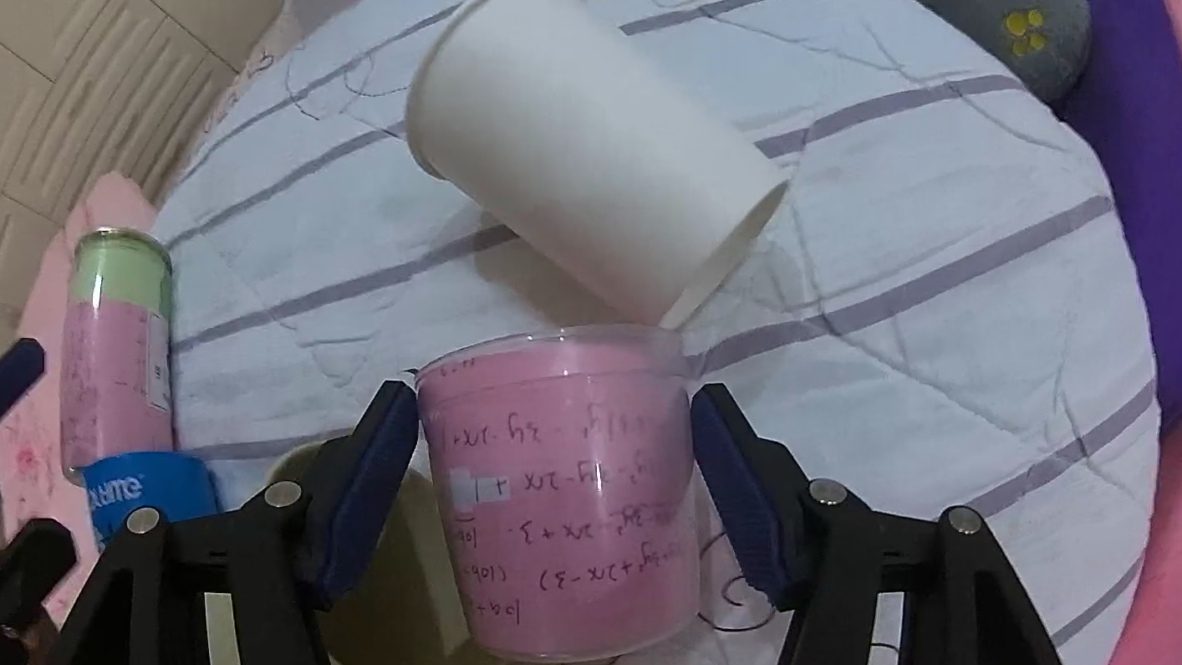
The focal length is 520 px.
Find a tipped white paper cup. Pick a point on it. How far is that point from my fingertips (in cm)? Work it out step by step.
Where the fingertips would meet: pixel (555, 404), depth ~ 12.9 cm
Tipped white paper cup: pixel (587, 158), depth ~ 11.0 cm
Forward = object depth - fingertip depth = 11.0 - 12.9 = -1.9 cm
Right of the fingertips ~ 0.7 cm
Down from the fingertips ~ -5.9 cm
Straight-line distance = sqrt(forward**2 + right**2 + down**2) = sqrt((-1.9)**2 + 0.7**2 + (-5.9)**2) = 6.2 cm
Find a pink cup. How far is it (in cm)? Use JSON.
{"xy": [562, 493], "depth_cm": 9.0}
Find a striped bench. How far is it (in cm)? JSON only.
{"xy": [938, 292], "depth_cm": 11.7}
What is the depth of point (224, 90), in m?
1.48
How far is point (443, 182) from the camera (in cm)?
19.3
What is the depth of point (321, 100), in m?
0.24
